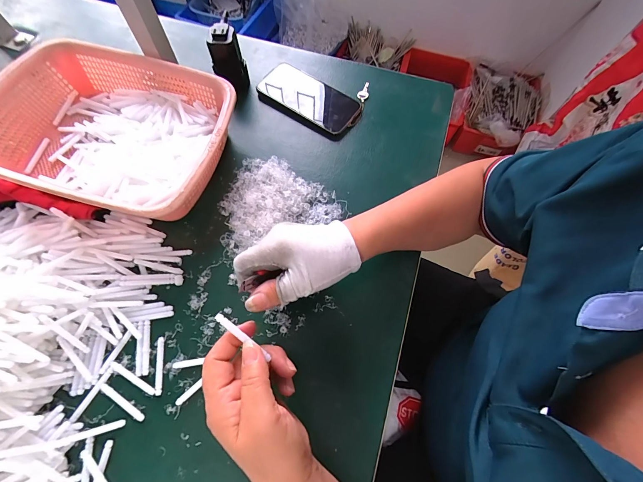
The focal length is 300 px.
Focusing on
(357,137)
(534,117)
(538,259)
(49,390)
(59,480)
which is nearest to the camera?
(538,259)

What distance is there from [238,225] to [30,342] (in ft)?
0.787

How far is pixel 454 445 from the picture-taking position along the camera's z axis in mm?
364

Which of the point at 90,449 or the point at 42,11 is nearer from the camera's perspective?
the point at 90,449

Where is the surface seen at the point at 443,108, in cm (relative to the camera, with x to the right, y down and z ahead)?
(19.7, -21.4, 48.1)

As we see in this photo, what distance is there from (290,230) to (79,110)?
1.315 ft

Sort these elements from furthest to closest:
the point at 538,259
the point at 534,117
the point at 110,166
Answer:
the point at 534,117 → the point at 110,166 → the point at 538,259

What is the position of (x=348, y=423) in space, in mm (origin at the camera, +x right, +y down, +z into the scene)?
(29, 195, 319)

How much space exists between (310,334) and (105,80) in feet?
1.561

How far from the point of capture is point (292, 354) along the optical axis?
0.342 m

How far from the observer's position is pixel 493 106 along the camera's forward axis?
1252 mm

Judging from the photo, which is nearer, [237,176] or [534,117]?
[237,176]

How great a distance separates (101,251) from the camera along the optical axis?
1.184 feet

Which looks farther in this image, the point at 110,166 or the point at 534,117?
the point at 534,117

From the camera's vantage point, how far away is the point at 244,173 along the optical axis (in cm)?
42.1

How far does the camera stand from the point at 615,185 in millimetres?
206

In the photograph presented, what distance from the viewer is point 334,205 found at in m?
0.406

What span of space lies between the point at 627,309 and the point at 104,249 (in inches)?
18.66

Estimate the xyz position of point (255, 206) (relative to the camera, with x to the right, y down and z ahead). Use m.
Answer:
(-0.086, -0.045, 0.392)

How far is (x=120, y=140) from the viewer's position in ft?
1.326

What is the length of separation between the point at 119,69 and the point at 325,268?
425mm

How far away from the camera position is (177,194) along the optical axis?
1.091 feet

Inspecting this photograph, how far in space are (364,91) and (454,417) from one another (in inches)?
19.17
